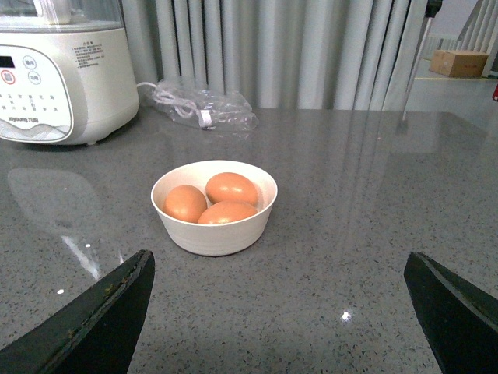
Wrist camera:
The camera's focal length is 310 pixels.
Horizontally, the round white bowl at <214, 234> is offset from the gripper to the left.
For the fingertips to be even with the round white bowl at <214, 234>, the arm must advance 12.8 cm.
